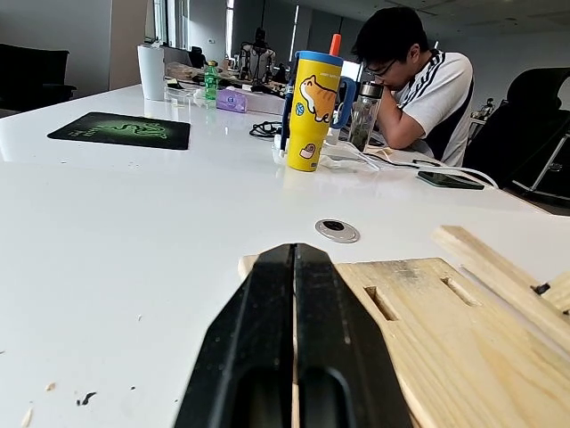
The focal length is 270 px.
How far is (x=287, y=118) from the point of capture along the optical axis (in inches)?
21.86

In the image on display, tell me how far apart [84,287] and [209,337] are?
0.20 m

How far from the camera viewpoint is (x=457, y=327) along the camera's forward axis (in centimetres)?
20.0

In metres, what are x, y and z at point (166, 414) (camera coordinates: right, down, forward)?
(-0.066, 0.097, 0.144)

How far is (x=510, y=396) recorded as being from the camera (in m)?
0.16

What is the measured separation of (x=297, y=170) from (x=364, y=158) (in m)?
0.26

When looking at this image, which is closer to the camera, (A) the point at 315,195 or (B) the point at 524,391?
(B) the point at 524,391

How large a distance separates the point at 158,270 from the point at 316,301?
20.9cm

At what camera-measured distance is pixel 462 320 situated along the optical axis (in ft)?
0.68

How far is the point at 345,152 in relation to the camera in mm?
687

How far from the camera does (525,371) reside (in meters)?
0.17

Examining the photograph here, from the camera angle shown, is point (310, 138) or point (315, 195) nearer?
point (315, 195)

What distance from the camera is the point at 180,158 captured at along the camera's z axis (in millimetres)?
503

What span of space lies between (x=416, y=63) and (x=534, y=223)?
29.23 inches

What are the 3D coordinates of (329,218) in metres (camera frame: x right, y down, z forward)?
(0.056, -0.021, 0.385)

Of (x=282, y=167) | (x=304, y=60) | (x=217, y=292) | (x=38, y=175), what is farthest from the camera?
(x=282, y=167)

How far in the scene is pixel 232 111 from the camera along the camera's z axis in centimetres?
107.0

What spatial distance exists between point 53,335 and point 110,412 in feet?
0.23

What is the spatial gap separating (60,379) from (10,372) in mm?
28

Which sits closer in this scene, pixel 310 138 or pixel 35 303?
pixel 35 303

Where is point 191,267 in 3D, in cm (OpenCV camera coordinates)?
(-9.1, 3.2, 24.5)

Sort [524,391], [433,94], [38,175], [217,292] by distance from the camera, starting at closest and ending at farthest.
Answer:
1. [524,391]
2. [217,292]
3. [38,175]
4. [433,94]

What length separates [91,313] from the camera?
0.616ft
